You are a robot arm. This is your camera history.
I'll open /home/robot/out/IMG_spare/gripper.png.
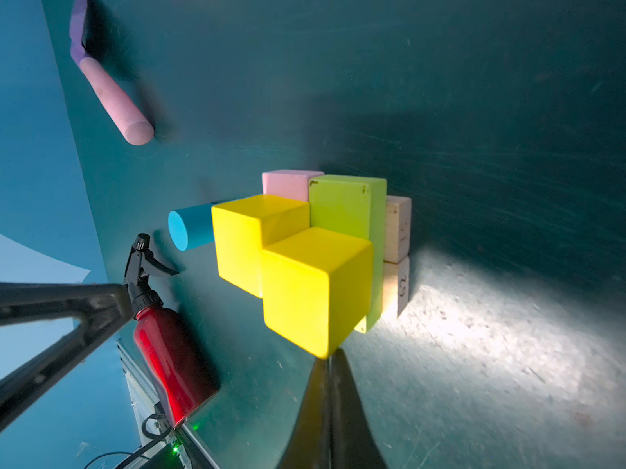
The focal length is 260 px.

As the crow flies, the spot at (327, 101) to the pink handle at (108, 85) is 24.9 cm.
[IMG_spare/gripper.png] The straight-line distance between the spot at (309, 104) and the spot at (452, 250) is 9.8 cm.
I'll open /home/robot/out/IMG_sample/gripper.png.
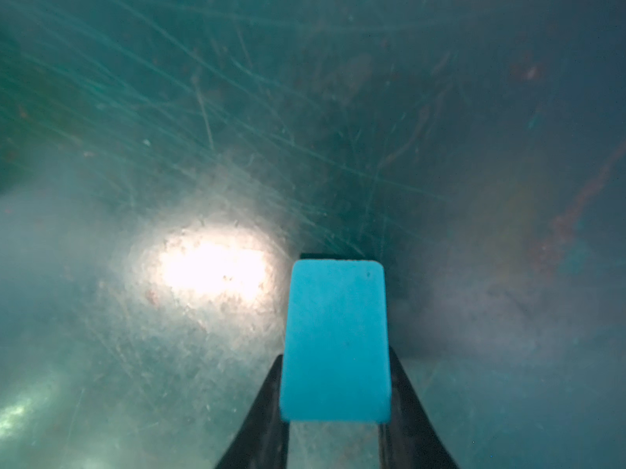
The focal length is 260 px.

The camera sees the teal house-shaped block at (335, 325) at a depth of 7.4 cm.
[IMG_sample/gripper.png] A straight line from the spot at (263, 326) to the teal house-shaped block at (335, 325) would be 3.7 cm long.
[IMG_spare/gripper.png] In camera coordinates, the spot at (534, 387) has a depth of 10.3 cm.
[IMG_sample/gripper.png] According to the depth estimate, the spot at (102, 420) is 12.6 cm from the camera.
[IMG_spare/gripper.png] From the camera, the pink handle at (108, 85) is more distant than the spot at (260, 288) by 15.1 cm.
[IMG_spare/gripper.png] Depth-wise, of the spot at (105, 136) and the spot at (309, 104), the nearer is the spot at (309, 104).
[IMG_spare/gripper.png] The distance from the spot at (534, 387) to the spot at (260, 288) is 11.2 cm.
